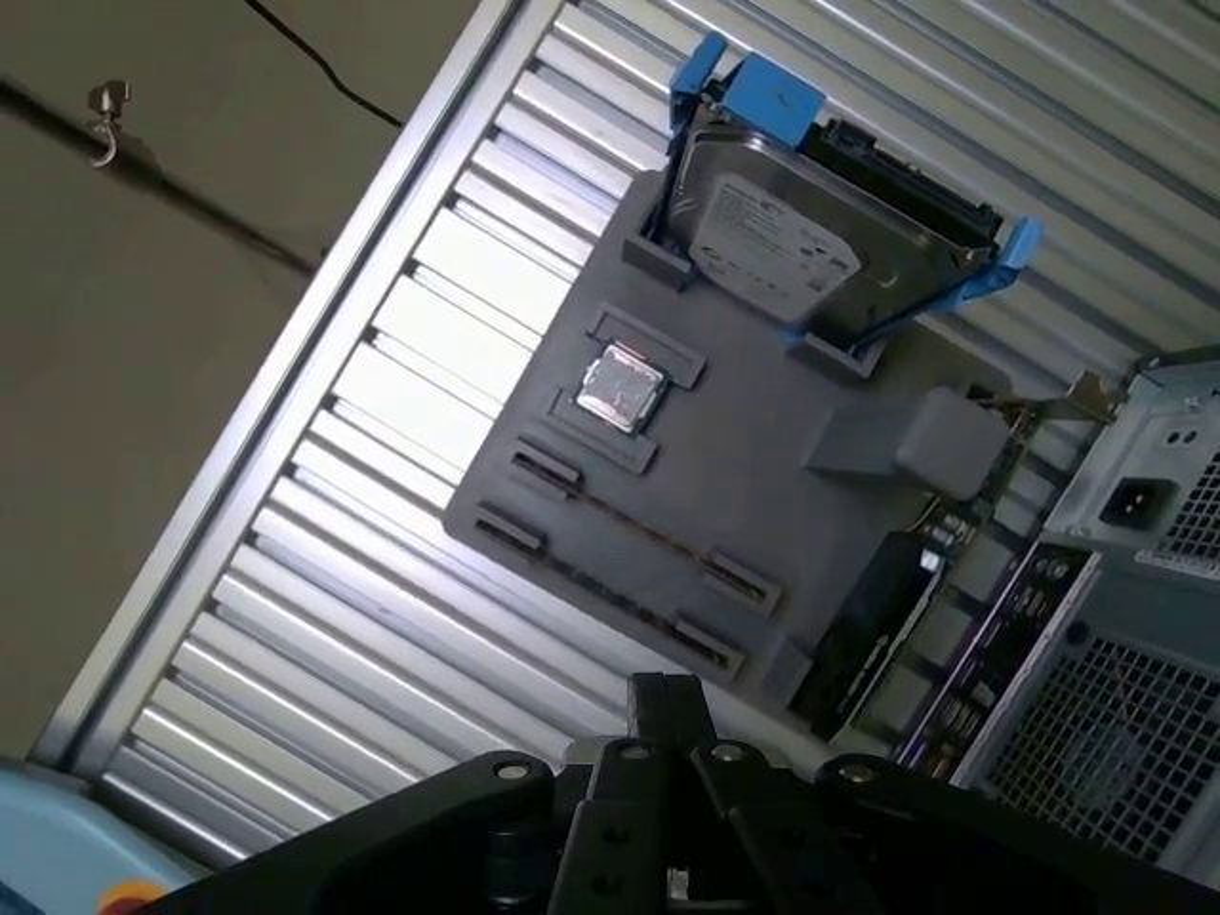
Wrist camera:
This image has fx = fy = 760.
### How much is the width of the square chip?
It measures about 1.4 inches.

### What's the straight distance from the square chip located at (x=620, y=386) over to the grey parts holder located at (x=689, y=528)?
That's roughly 3.1 inches.

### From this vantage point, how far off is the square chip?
14.1 inches or so.

